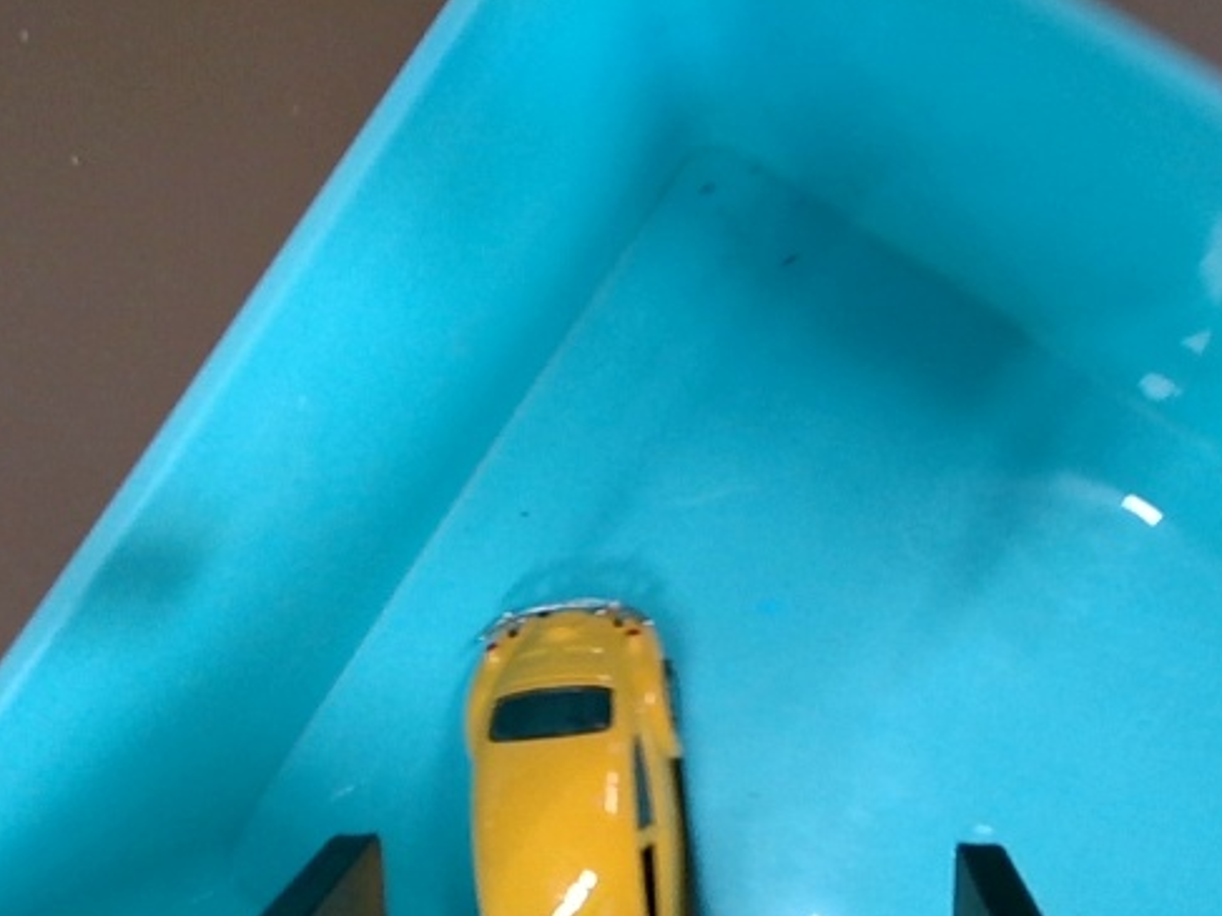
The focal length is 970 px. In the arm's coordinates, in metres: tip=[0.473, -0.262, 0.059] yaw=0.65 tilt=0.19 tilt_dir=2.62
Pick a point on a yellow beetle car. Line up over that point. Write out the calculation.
Yellow beetle car: at (580, 846)
Going straight down, the gripper lands at: (711, 783)
Error right in the picture ≈ -0.024 m
Error up in the picture ≈ -0.005 m
Picture right, in the arm's axes = (cos(yaw), sin(yaw)) = (cos(0.65), sin(0.65)) = (0.796, 0.605)
Picture up, in the arm's axes = (-sin(yaw), cos(yaw)) = (-0.605, 0.796)
Move = error right * picture right + error up * picture up = -0.024 * (0.796, 0.605) + (-0.005) * (-0.605, 0.796) = (-0.016, -0.018) m
Goal = tip + move = (0.473, -0.262) + (-0.016, -0.018) = (0.457, -0.280) m
Distance to move = sqrt((-0.016)^2 + (-0.018)^2) = 0.024 m
Lined up before moving (within 0.02 m)? 0.024 >= 0.02, so no
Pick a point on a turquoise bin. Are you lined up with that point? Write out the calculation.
Turquoise bin: at (1045, 437)
Going straight down, the gripper lands at: (711, 783)
Error right in the picture ≈ 0.078 m
Error up in the picture ≈ 0.080 m
Picture right, in the arm's axes = (cos(yaw), sin(yaw)) = (cos(0.65), sin(0.65)) = (0.796, 0.605)
Picture up, in the arm's axes = (-sin(yaw), cos(yaw)) = (-0.605, 0.796)
Move = error right * picture right + error up * picture up = 0.078 * (0.796, 0.605) + 0.080 * (-0.605, 0.796) = (0.014, 0.111) m
Goal = tip + move = (0.473, -0.262) + (0.014, 0.111) = (0.487, -0.151) m
Distance to move = sqrt(0.014^2 + 0.111^2) = 0.112 m
Lined up (within 0.02 m)? 0.112 >= 0.02, so no
